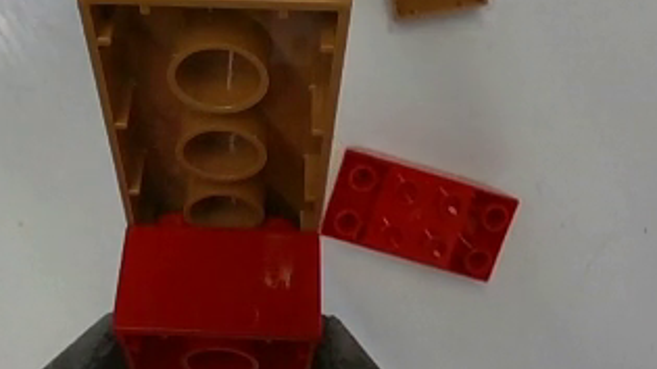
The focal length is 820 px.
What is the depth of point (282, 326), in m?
0.12
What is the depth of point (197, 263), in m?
0.13
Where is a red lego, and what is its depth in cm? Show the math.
Pixel: (411, 213)
Endpoints: (407, 259), (433, 171)
Span in the image = √((433 − 407)² + (259 − 171)²) = 92 px
Physical span ≈ 3.2 cm
Distance from the camera = focal length × physical span ÷ span in the image = 820 × 3.2 ÷ 92 = 28.5 cm
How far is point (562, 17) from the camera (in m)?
0.28
